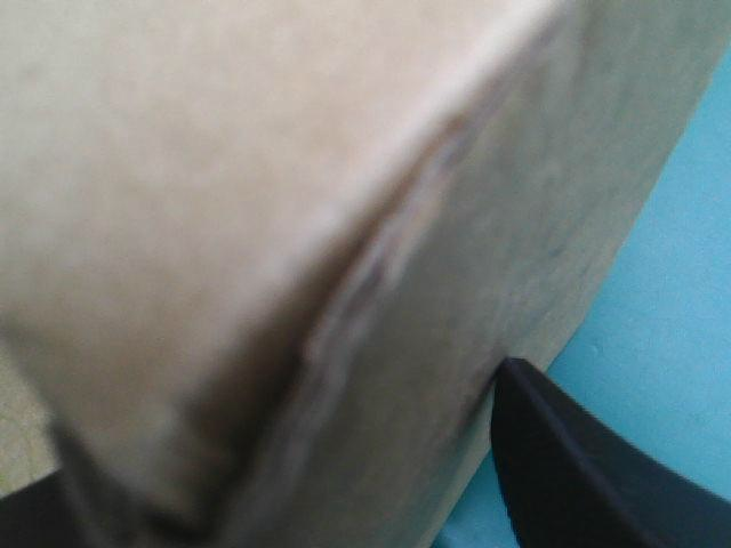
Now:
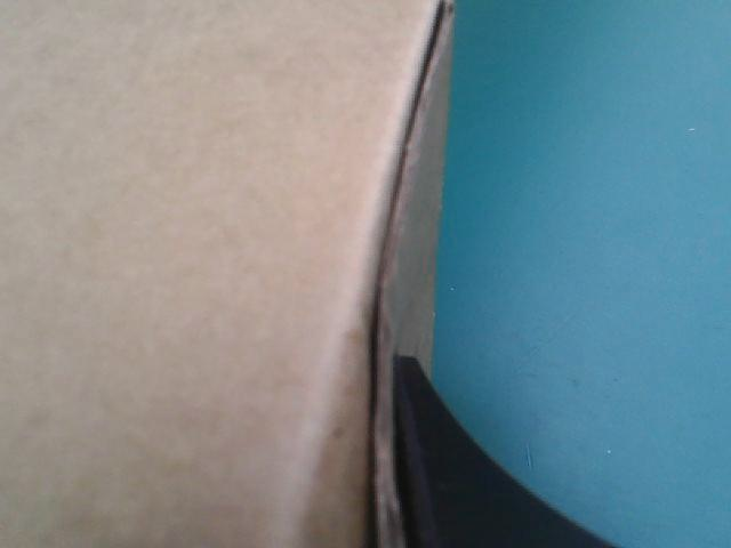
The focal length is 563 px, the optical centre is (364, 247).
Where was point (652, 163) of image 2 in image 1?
out of view
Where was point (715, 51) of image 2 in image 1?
out of view
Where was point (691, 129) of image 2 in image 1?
out of view
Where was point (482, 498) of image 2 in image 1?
on the gripper
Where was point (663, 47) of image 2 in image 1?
out of view
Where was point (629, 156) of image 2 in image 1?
out of view
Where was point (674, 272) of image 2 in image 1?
out of view
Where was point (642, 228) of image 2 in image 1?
out of view
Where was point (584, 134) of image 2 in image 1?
out of view
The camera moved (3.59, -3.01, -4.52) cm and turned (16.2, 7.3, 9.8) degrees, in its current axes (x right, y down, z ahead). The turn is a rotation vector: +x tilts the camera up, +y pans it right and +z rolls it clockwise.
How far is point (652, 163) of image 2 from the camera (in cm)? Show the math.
Same point in image 1: out of view, so can't triangulate
Depth by eye ≈ 28.0 cm
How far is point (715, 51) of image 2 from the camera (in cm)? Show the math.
Same point in image 1: out of view, so can't triangulate
Depth by eye ≈ 29.9 cm
